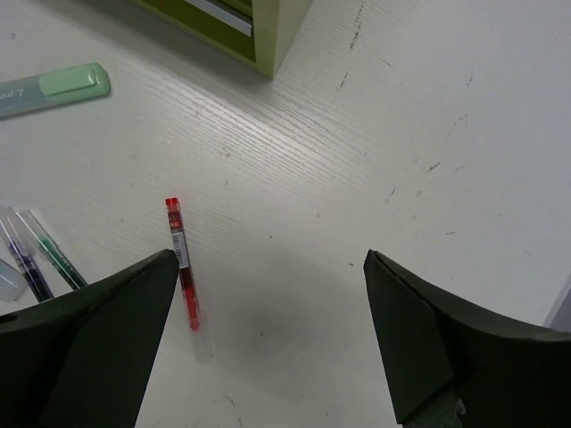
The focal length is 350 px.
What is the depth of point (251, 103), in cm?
28.6
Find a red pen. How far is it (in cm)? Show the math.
Position in the image: (173, 207)
Edge pixels: (171, 198), (196, 331)
Apparent span = √((196 − 171)² + (331 − 198)²) = 135 px
True span ≈ 11.6 cm
Distance from the camera = focal length × true span / apparent span = 350 × 11.6 / 135 = 30.1 cm
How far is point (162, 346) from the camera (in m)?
0.300
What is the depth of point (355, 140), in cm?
29.5
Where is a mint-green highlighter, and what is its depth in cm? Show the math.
Position in the image: (82, 82)
Edge pixels: (48, 72), (55, 104)
Apparent span = √((55 − 48)² + (104 − 72)²) = 33 px
True span ≈ 2.3 cm
Distance from the camera = focal length × true span / apparent span = 350 × 2.3 / 33 = 24.4 cm
